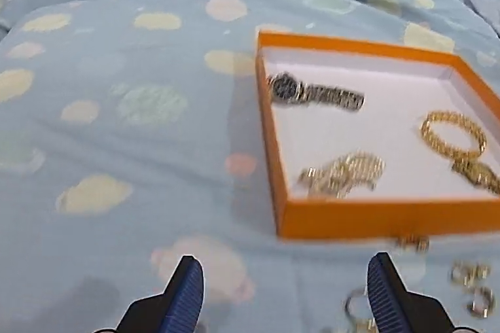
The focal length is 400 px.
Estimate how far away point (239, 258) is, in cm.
19.7
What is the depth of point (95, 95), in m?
0.286
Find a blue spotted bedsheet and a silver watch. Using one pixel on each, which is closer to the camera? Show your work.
Blue spotted bedsheet: at (95, 147), depth: about 24.3 cm
Silver watch: at (288, 91), depth: about 30.7 cm
Comparison: 24.3 < 30.7
Closer to the camera: blue spotted bedsheet
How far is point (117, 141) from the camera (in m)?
0.250
